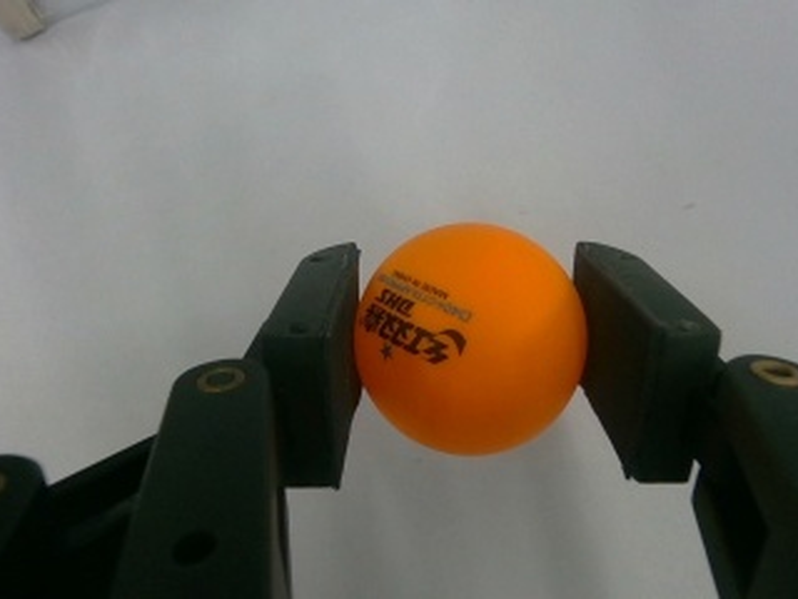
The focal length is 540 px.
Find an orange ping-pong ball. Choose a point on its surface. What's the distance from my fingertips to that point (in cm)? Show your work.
Where the fingertips would meet: at (470, 330), depth: about 11.2 cm
Orange ping-pong ball: at (470, 338), depth: about 8.7 cm
Forward = object depth - fingertip depth = 8.7 - 11.2 = -2.5 cm
Right of the fingertips: about -0.2 cm
Down from the fingertips: about 0.0 cm
Total distance = sqrt(forward^2 + right^2 + down^2) = sqrt((-2.5)^2 + (-0.2)^2 + 0.0^2) = 2.5 cm
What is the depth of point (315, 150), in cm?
15.9
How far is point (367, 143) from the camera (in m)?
0.158
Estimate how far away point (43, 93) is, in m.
0.167
